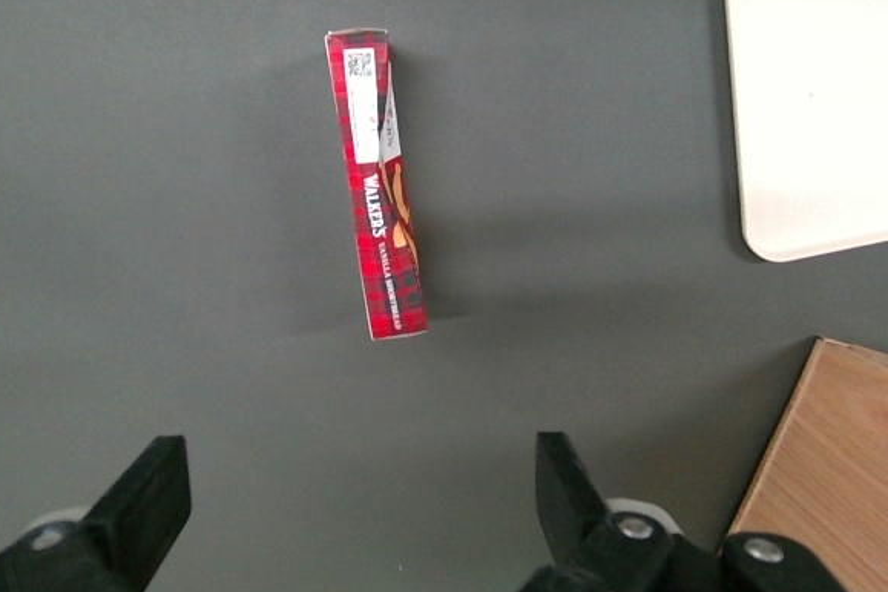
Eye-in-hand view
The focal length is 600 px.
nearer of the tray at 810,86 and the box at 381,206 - The box
